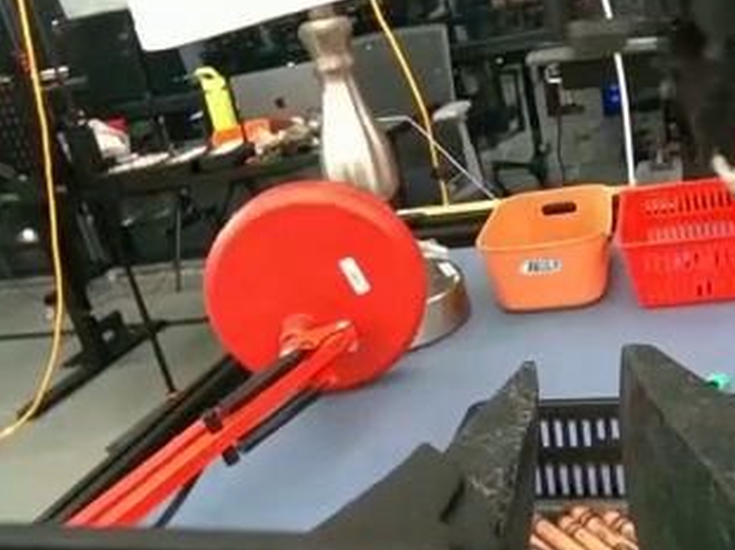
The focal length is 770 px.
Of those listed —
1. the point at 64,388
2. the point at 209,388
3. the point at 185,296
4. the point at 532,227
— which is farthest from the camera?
the point at 185,296

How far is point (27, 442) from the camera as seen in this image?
255.2 centimetres

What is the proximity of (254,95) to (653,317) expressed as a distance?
78.28 inches

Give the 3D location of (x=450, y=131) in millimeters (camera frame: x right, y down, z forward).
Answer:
(295, -506, 2663)

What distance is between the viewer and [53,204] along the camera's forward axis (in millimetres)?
2304

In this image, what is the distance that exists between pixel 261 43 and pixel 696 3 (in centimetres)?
227.1

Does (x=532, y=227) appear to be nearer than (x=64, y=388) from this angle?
Yes

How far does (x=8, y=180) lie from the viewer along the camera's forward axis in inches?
90.84

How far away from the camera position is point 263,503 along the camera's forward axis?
446 millimetres

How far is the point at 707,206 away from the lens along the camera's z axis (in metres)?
0.620

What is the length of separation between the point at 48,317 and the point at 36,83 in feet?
6.291

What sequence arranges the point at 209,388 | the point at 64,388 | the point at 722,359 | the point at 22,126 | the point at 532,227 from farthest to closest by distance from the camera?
the point at 64,388 > the point at 22,126 > the point at 532,227 > the point at 209,388 > the point at 722,359

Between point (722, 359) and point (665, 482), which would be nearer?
point (665, 482)

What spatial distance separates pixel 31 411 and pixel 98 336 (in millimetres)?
380

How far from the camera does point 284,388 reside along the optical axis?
0.444m

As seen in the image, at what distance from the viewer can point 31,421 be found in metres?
2.704

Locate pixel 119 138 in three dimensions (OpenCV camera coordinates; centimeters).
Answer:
(-71.0, -40.3, 236.8)

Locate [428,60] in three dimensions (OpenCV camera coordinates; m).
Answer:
(0.221, -0.758, 2.680)

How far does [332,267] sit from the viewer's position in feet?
1.668

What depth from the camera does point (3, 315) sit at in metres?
3.902

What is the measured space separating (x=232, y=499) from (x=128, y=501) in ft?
0.285

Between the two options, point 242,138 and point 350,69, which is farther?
point 242,138

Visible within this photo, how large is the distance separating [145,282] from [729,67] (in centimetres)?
353.2
